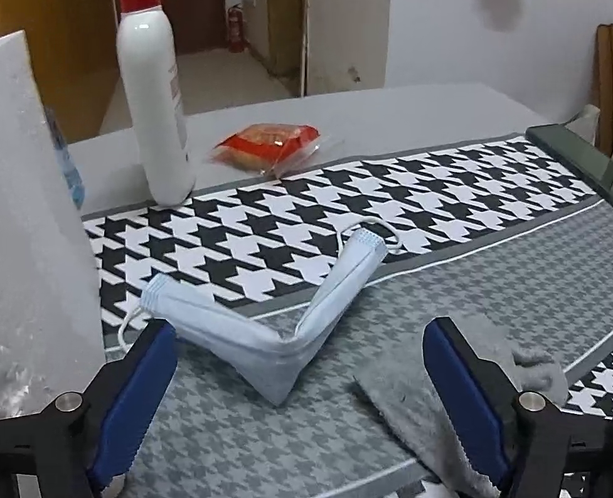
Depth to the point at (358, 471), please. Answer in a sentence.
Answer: In this image, the depth of the point at (358, 471) is roughly 14.8 centimeters.
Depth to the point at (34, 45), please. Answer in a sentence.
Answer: In this image, the depth of the point at (34, 45) is roughly 104.2 centimeters.
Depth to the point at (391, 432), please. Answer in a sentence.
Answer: In this image, the depth of the point at (391, 432) is roughly 16.2 centimeters.
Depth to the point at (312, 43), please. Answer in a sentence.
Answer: In this image, the depth of the point at (312, 43) is roughly 178.8 centimeters.
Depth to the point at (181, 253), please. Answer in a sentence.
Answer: In this image, the depth of the point at (181, 253) is roughly 24.6 centimeters.
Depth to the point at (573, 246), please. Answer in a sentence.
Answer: In this image, the depth of the point at (573, 246) is roughly 24.8 centimeters.
